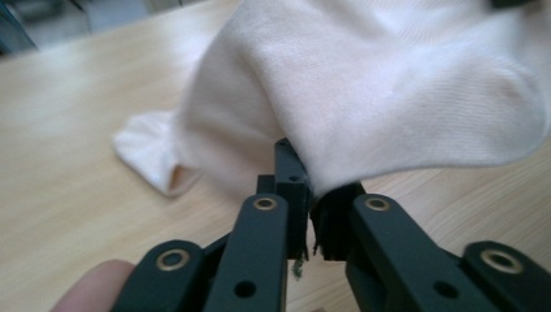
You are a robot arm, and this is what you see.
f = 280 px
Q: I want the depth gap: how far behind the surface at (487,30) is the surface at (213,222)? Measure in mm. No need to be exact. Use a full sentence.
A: In this image, the surface at (213,222) is behind the surface at (487,30) by roughly 102mm.
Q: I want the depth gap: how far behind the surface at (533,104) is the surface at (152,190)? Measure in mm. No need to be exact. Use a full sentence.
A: In this image, the surface at (152,190) is behind the surface at (533,104) by roughly 135mm.
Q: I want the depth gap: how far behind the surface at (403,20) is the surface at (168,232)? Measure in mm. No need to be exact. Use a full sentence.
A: In this image, the surface at (168,232) is behind the surface at (403,20) by roughly 94mm.
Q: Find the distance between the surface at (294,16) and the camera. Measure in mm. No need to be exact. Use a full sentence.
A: The depth of the surface at (294,16) is 85mm.
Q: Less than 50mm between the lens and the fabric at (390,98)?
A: No
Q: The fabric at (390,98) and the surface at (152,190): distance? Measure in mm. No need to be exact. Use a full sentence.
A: distance from the fabric at (390,98) to the surface at (152,190) is roughly 184mm
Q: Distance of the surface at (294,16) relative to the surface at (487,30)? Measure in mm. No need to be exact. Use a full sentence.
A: The distance separating the surface at (487,30) and the surface at (294,16) is roughly 56mm.
